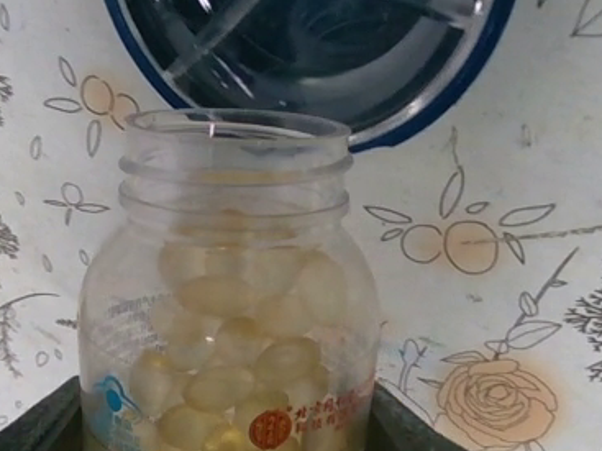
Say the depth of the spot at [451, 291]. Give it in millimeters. 158 mm
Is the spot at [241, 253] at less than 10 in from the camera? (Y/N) Y
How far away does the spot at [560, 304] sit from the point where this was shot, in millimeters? 150 mm
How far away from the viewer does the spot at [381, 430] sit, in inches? 4.4 in
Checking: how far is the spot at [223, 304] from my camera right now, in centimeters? 9.7 cm
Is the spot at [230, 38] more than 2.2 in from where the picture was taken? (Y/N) Y
